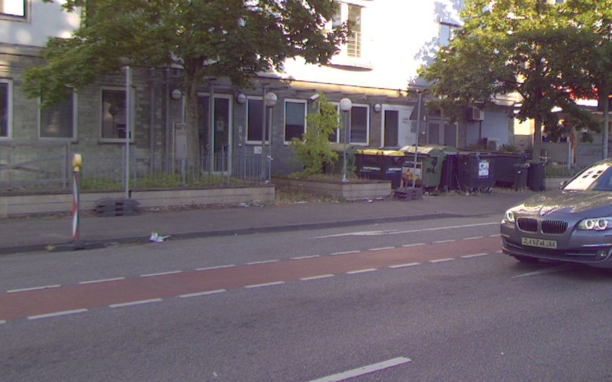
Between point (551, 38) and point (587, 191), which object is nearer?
point (587, 191)

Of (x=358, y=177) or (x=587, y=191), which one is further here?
(x=358, y=177)

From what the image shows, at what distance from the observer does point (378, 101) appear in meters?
25.6

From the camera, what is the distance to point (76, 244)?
35.4ft

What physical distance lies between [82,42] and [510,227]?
11871 millimetres

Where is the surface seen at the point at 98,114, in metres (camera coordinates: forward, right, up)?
(24.04, -7.29, 2.68)

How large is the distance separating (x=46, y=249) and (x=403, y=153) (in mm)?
11115

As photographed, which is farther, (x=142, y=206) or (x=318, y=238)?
(x=142, y=206)

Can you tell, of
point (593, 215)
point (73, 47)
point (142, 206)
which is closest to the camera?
point (593, 215)

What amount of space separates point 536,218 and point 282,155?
1614cm

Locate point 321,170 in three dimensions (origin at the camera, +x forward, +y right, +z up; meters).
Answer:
(20.33, 0.53, 0.61)

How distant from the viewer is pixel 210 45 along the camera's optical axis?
14557mm

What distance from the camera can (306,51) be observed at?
51.1 feet

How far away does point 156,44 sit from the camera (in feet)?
62.7

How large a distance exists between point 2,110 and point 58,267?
1117 centimetres

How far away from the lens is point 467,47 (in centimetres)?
2125

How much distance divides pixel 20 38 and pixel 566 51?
16459 millimetres

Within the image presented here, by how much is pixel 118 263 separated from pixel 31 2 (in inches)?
485

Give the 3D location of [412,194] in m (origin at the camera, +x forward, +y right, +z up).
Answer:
(18.15, 3.09, -0.11)

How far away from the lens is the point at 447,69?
22.0 m

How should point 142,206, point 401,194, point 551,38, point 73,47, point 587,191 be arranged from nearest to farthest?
point 587,191
point 142,206
point 73,47
point 401,194
point 551,38

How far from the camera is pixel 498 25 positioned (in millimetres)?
21480

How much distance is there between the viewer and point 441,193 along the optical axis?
1949 centimetres
